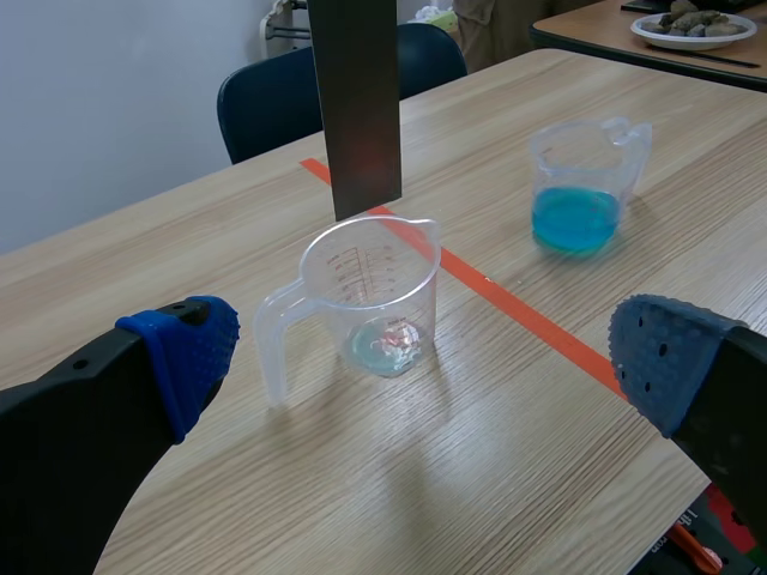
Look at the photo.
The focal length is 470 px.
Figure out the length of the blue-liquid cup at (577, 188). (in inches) Somewhere around 4.5 inches.
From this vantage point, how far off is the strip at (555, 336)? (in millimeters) I'd say 356 millimeters.
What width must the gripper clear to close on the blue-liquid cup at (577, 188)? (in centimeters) About 8.1 centimeters, judging by the image.
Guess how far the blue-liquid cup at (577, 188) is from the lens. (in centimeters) That's 38.2 centimeters.
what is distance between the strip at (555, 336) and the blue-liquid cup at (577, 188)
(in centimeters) I get 12.4 centimeters.
